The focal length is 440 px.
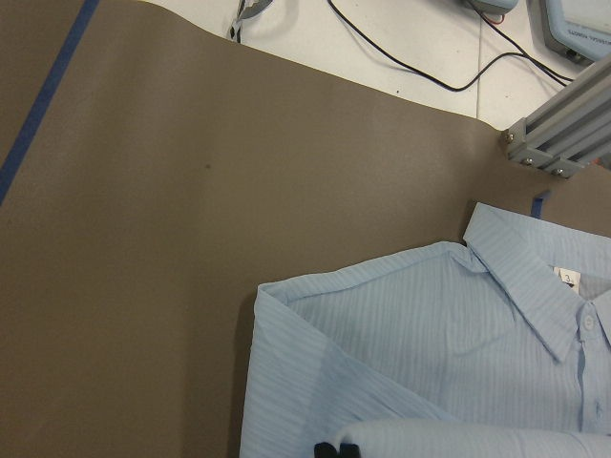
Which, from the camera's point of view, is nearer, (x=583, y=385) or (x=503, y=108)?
(x=583, y=385)

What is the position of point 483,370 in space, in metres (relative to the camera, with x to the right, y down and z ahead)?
(0.131, 0.102, 0.327)

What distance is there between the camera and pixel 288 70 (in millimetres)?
371

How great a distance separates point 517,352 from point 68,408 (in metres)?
0.310

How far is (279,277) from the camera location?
1.020 feet

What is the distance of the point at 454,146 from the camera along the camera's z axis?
15.30 inches

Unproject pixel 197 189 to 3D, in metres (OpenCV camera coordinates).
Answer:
(-0.077, -0.030, 0.315)

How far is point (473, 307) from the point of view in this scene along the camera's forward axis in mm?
342

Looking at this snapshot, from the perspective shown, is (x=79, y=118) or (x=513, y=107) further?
(x=513, y=107)

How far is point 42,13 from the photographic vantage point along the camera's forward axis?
32.8 cm

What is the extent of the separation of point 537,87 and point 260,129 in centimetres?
44.7

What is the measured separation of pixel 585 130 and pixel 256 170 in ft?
0.841

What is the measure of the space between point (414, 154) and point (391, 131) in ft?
0.090

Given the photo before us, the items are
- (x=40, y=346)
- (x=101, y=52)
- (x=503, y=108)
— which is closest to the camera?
(x=40, y=346)

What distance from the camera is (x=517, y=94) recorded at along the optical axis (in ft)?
1.915

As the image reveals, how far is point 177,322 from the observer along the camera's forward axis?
0.283 metres

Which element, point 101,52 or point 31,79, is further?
point 101,52

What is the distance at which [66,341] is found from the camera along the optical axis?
0.263 metres

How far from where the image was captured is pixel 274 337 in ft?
0.965

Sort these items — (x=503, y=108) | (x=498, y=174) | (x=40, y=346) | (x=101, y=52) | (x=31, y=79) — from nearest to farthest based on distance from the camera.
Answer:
(x=40, y=346), (x=31, y=79), (x=101, y=52), (x=498, y=174), (x=503, y=108)

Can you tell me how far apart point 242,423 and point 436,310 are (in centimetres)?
16.1

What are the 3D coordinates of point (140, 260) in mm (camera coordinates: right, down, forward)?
(-108, 19, 289)

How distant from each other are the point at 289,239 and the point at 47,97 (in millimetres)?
196
